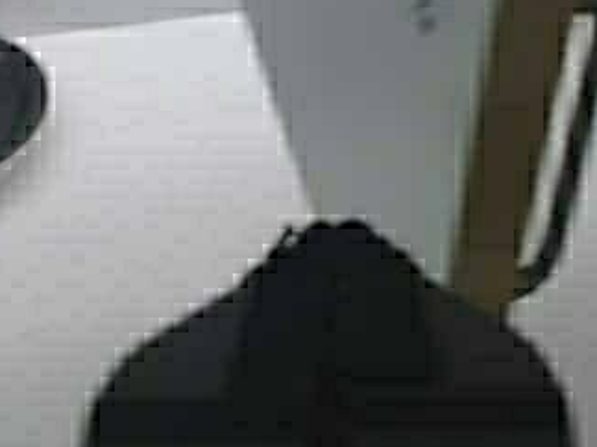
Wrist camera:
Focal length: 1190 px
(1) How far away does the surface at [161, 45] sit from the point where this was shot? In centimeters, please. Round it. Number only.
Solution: 101
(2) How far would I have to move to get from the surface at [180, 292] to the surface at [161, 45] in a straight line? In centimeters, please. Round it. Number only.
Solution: 29
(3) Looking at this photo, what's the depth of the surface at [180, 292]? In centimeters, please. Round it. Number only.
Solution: 80
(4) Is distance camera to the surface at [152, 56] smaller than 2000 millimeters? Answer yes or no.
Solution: Yes.
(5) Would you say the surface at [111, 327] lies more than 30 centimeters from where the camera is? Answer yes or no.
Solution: Yes.
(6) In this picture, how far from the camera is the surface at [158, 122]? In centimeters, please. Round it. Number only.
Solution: 93
